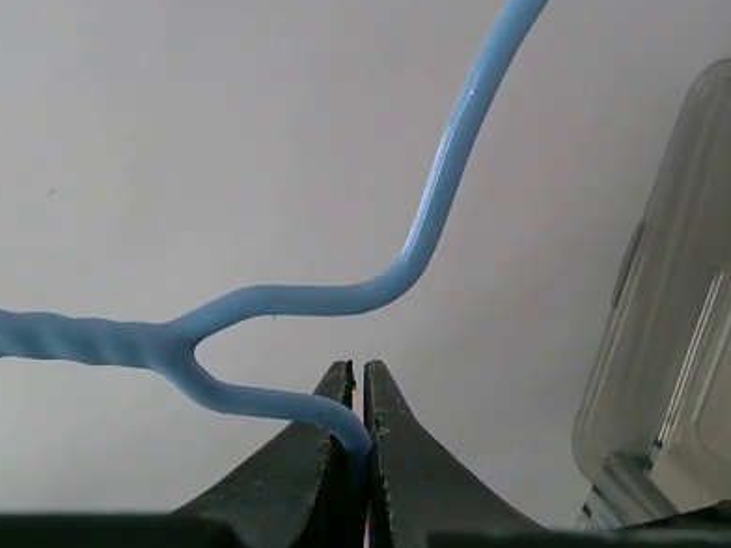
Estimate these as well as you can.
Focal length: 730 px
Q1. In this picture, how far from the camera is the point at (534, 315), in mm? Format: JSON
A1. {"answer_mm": 768}

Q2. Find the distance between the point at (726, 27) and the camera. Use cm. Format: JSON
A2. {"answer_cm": 70.4}

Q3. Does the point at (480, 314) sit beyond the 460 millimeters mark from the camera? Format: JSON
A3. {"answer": true}

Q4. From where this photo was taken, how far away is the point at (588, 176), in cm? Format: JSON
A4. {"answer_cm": 72.8}

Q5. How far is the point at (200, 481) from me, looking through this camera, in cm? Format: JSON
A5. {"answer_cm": 77.1}

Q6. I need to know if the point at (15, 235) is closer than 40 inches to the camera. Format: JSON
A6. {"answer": true}

